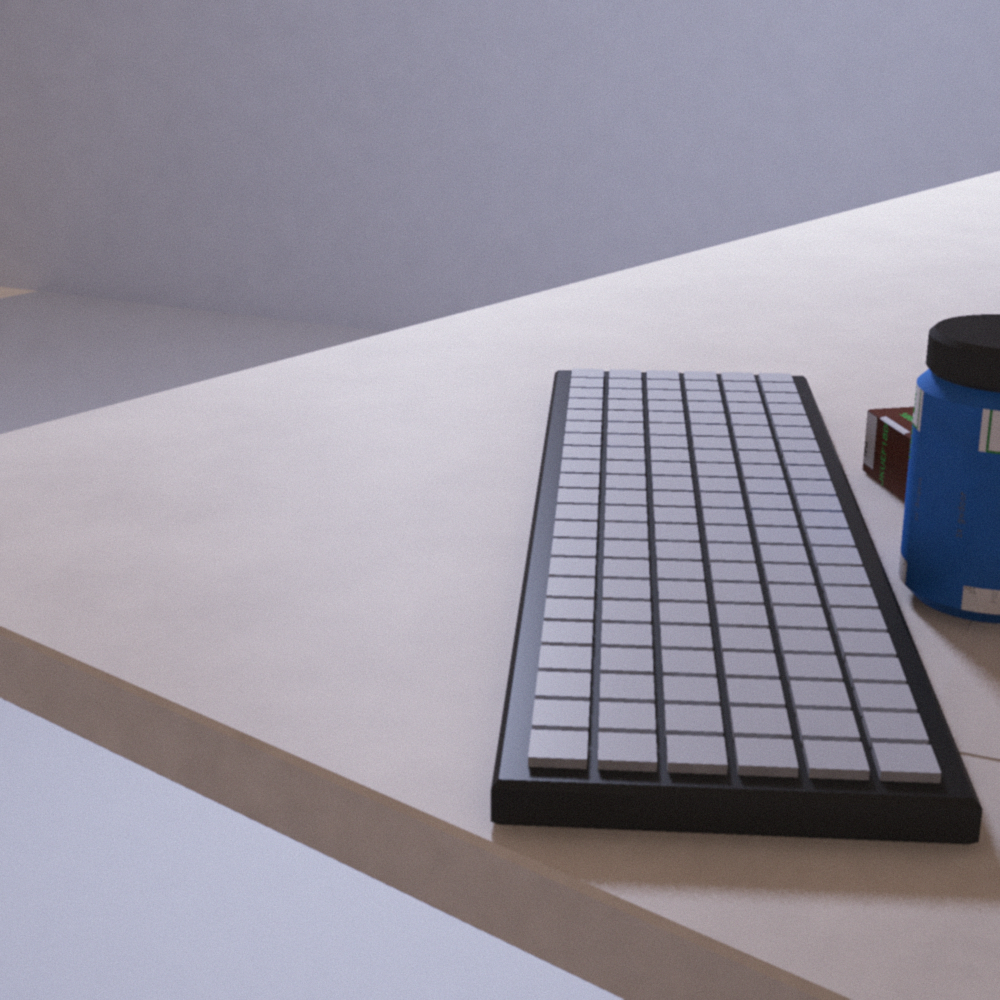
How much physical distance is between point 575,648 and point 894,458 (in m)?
0.245

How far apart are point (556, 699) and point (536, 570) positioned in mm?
106

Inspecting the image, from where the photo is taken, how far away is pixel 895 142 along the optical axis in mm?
4093

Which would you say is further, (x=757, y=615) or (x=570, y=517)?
(x=570, y=517)

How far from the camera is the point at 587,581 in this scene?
56.0cm

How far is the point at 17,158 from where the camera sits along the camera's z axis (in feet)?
17.259

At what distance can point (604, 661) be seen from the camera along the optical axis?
49.9 centimetres

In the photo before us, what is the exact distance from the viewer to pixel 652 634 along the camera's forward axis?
0.526 m

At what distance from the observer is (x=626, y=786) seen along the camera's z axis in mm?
434

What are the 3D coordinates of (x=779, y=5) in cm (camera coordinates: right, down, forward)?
(71.0, -125.5, 411.0)

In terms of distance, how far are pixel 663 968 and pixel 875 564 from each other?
226 millimetres

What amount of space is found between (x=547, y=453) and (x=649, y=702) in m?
0.245

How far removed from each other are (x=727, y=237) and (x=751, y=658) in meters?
3.958

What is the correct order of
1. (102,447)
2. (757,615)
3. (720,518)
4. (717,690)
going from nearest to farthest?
(717,690), (757,615), (720,518), (102,447)

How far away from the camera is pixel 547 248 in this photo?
4.578 m

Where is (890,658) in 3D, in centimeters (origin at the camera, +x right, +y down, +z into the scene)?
(12.1, 4.9, 50.3)

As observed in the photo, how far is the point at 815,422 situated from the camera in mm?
753

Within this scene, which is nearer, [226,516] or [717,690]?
[717,690]

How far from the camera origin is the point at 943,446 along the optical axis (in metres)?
0.555

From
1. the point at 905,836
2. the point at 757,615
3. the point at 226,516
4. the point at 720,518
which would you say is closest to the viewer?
the point at 905,836

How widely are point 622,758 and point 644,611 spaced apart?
0.102m

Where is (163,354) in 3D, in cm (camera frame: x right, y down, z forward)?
(-95.7, -41.4, 460.3)
